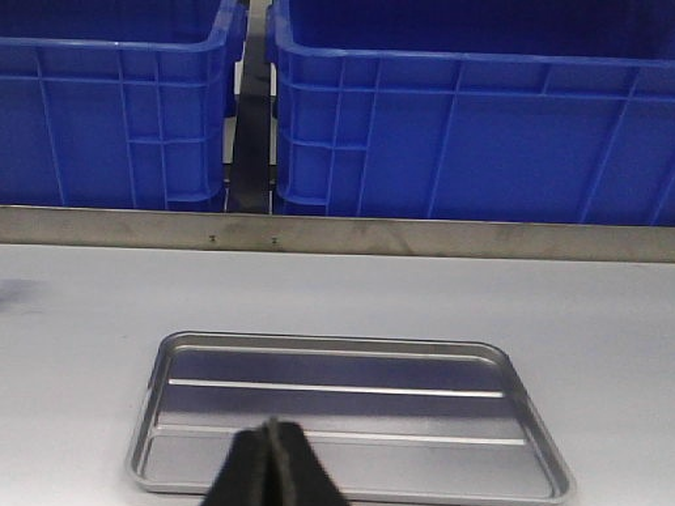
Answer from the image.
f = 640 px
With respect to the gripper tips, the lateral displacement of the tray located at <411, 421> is 3.5 inches right.
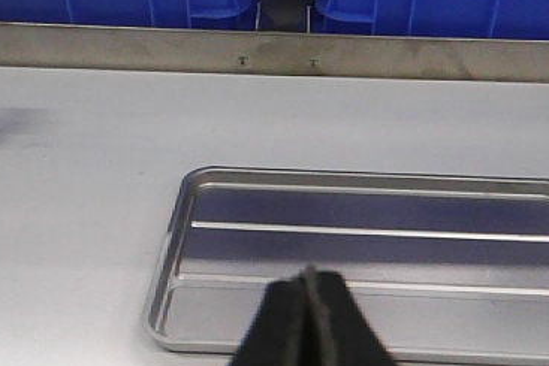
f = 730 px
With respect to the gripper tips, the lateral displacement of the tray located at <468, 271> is 3.5 inches right.
